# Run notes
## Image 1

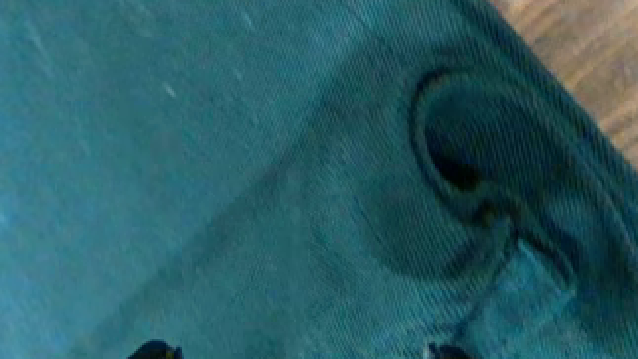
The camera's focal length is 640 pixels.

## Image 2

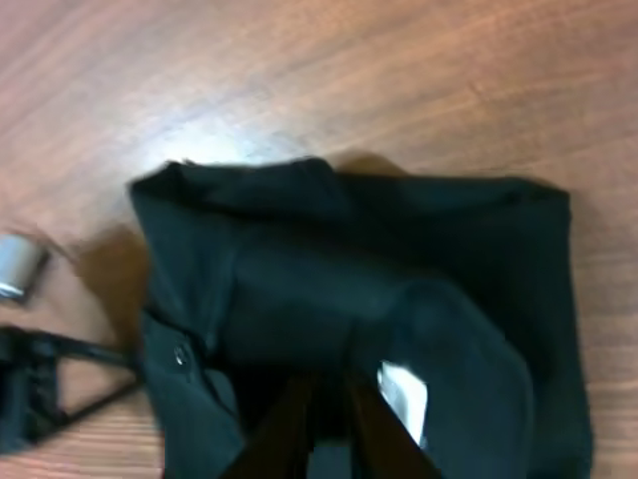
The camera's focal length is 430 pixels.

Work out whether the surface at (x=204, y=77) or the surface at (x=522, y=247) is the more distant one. the surface at (x=204, y=77)
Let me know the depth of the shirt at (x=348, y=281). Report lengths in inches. around 7.2 inches
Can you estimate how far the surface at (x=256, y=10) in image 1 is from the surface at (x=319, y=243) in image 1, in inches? around 2.0 inches
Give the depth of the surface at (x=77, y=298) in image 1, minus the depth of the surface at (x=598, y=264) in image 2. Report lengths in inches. 1.8 inches
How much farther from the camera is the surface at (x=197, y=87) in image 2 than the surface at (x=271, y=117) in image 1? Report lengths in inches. 4.2 inches
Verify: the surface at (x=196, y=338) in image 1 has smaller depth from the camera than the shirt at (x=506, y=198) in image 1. no
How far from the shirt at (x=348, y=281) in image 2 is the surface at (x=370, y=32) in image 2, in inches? around 4.5 inches
